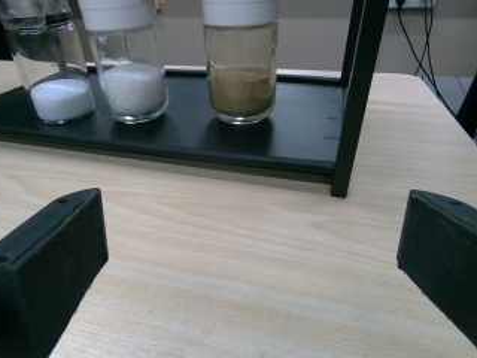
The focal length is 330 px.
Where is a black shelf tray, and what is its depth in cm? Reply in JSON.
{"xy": [304, 140], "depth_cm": 25.9}
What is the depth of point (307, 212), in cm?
20.3
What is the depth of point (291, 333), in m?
0.14
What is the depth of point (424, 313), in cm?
14.3
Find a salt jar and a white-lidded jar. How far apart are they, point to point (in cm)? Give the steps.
Salt jar: pixel (119, 20), depth ≈ 24.6 cm
White-lidded jar: pixel (240, 20), depth ≈ 23.2 cm
Difference in the image plane ≈ 9.1 cm
Depth difference = 24.6 − 23.2 = 1.4 cm
Total distance = √(difference in the image plane² + depth difference²) = √(9.1² + 1.4²) = 9.2 cm
